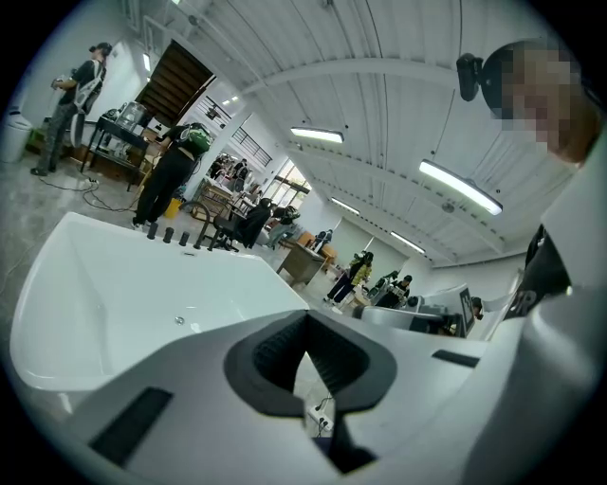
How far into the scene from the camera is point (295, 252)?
6.491 feet

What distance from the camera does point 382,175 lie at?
1.713 m

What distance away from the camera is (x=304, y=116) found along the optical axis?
164.4cm

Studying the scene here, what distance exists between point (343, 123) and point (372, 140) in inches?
15.66

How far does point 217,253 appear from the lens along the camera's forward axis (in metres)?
0.725

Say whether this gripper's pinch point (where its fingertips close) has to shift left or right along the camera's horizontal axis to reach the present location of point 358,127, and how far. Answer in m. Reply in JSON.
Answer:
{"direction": "right", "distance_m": 0.643}

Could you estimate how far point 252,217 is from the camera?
5.060 ft

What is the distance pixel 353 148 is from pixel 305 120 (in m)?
0.800

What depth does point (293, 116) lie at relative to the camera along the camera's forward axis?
1.738m

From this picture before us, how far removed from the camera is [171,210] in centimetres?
136.6

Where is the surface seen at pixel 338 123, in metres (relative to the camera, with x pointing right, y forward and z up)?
(0.455, 1.452, 1.467)

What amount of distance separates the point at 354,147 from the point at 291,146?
1361mm

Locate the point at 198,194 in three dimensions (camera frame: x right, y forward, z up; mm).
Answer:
(-1594, 1891, 732)

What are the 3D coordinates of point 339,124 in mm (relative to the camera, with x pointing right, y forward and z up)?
(468, 1460, 1461)

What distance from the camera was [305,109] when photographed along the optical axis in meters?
1.485

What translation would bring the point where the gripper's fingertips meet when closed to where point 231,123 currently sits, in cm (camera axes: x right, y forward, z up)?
(-111.1, 165.2, 193.5)

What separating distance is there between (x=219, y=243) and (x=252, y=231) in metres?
0.428

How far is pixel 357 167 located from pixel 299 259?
1.586 m

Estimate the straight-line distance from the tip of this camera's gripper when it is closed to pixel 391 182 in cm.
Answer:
213.0

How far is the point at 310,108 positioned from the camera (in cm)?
143.1

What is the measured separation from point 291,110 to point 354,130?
3.205 ft
